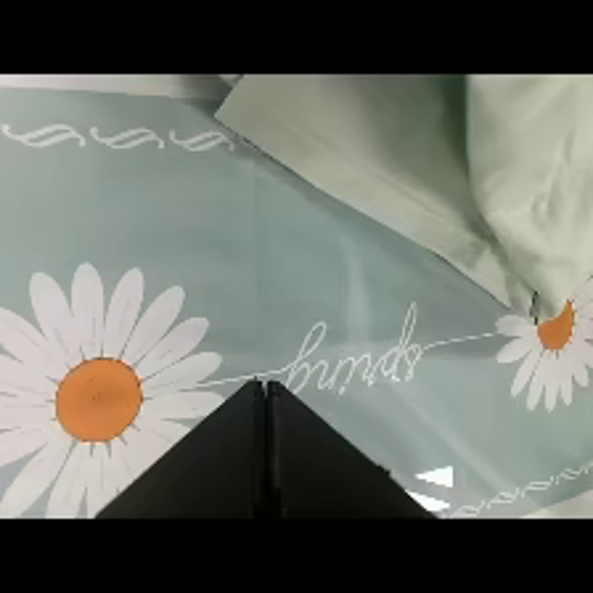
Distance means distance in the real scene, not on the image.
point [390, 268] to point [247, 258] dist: 9 cm
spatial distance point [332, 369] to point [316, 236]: 7 cm
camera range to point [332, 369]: 34 cm
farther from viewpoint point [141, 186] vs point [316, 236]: point [316, 236]
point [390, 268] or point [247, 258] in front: point [247, 258]
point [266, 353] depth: 32 cm
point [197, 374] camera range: 30 cm
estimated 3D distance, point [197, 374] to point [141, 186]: 9 cm
